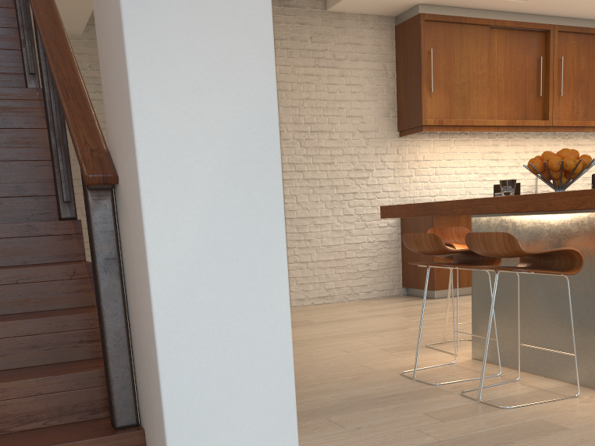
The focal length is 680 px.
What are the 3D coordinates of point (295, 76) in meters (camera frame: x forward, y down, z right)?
(6.95, -1.36, -0.02)

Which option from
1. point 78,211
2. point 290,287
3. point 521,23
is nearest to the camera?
point 78,211

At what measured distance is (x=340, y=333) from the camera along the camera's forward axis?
202 inches

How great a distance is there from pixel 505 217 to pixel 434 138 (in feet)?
13.1

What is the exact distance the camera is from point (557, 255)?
310 centimetres

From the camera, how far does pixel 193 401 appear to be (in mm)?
2073

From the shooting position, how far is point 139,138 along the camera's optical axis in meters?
2.04

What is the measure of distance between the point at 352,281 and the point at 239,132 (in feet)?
16.9

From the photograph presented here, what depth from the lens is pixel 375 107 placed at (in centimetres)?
730

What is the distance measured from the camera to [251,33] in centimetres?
218

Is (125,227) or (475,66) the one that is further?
(475,66)

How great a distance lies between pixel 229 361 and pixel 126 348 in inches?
18.6

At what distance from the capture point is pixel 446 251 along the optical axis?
3.41 metres

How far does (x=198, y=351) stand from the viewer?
2.09m

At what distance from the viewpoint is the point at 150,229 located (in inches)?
80.3

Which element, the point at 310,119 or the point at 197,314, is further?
the point at 310,119

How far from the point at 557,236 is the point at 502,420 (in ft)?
3.47

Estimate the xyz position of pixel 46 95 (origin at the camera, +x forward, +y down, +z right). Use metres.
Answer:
(3.29, -0.56, -1.13)

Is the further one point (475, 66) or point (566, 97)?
point (566, 97)

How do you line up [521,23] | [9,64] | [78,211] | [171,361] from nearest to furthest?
[171,361]
[78,211]
[9,64]
[521,23]

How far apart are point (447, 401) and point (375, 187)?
4406mm

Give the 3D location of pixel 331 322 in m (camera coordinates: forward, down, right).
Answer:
(5.71, 0.83, 0.29)

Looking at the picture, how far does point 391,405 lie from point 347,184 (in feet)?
14.1
